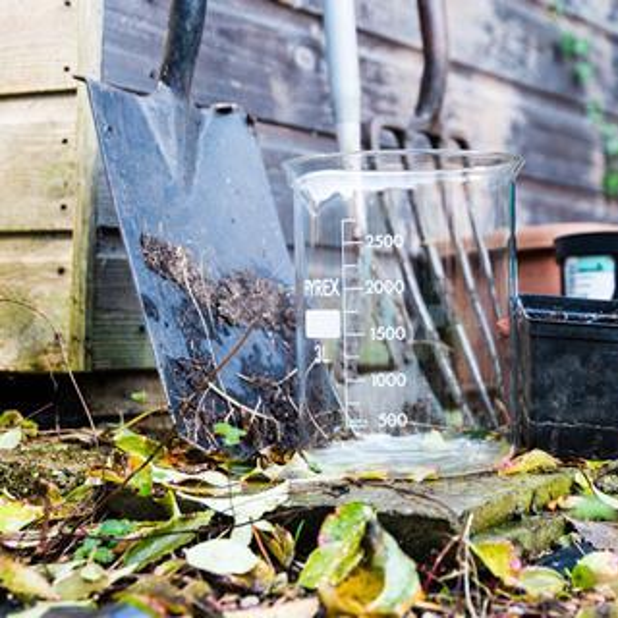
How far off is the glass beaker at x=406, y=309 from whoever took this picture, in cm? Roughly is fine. About 113 cm.
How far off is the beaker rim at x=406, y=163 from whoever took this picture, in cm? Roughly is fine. About 116 cm.
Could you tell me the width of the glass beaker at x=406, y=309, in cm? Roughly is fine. About 14 cm.
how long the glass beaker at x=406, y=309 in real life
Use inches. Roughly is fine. About 9 in.
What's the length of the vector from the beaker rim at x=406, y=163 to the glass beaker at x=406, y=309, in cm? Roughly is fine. About 11 cm.
